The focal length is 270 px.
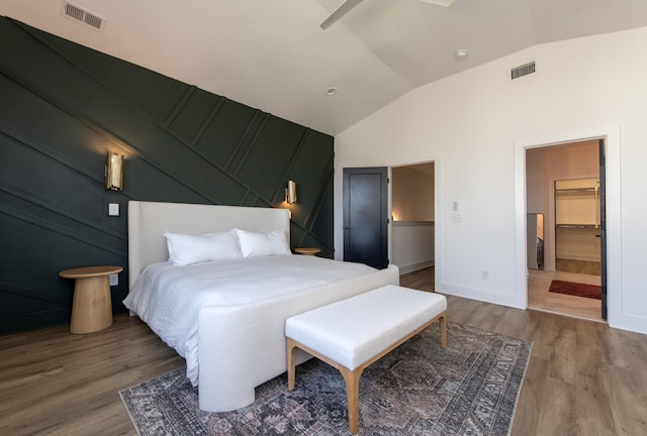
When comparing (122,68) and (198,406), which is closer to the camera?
(198,406)

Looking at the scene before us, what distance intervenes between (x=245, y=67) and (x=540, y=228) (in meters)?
6.36

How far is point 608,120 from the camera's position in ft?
9.14

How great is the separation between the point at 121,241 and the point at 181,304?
161 cm

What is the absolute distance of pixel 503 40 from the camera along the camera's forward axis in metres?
3.13

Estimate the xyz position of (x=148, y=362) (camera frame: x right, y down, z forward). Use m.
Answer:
(-1.29, 1.07, 1.99)

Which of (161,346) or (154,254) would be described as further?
(154,254)

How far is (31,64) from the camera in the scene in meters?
2.46

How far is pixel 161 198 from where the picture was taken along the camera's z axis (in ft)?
10.4

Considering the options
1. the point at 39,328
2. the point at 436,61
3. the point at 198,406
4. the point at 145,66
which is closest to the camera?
the point at 198,406

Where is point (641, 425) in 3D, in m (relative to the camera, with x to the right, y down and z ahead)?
(1.64, 1.07, 1.40)

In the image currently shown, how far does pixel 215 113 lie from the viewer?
3.61 m

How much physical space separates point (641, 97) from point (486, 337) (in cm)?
279

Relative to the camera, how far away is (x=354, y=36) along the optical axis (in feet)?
10.3

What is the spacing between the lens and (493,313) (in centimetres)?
311

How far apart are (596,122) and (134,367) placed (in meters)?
4.78

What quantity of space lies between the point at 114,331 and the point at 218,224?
1540mm

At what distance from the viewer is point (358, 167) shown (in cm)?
492

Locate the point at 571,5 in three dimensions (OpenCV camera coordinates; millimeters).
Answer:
(2290, -1964, 2498)

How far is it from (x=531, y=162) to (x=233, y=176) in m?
6.06

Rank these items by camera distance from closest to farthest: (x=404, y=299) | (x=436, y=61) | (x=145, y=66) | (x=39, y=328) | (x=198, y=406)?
(x=198, y=406), (x=404, y=299), (x=39, y=328), (x=145, y=66), (x=436, y=61)

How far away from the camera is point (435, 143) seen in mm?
4066

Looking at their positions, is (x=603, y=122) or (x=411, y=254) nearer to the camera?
(x=603, y=122)
